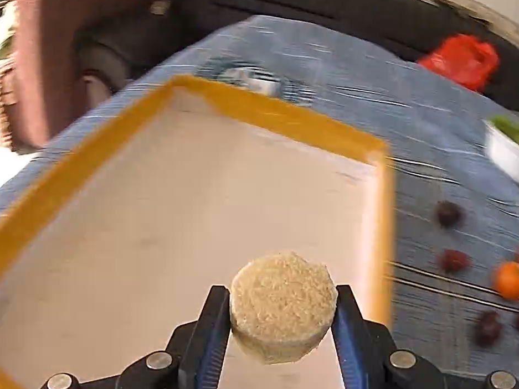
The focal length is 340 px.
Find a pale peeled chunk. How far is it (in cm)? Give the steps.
Position in the image: (283, 299)
Opposite edges: (230, 310), (335, 304)
Size in pixels = sqrt((335 - 230)^2 + (310 - 304)^2) = 105 px
Physical size ≈ 3.3 cm
Depth = focal length * physical size / size in pixels = 340 * 3.3 / 105 = 10.7 cm
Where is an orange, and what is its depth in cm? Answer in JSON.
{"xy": [511, 279], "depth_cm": 25.0}
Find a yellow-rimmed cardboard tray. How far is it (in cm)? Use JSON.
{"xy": [210, 176], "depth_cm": 28.5}
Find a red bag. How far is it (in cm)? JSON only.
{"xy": [462, 56], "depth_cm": 99.5}
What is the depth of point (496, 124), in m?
0.408
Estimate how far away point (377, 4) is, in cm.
129.4
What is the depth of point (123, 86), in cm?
114.4
